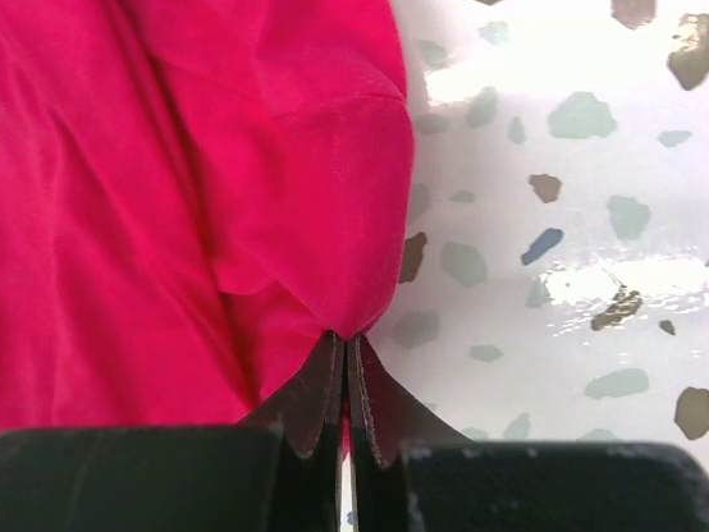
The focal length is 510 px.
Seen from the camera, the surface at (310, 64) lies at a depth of 0.152 m.
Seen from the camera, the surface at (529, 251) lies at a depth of 0.174 m.
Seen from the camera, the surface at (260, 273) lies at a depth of 0.180 m.
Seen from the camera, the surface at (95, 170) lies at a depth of 0.178 m.
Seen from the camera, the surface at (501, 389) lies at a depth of 0.189 m.
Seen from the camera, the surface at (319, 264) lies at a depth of 0.159 m.
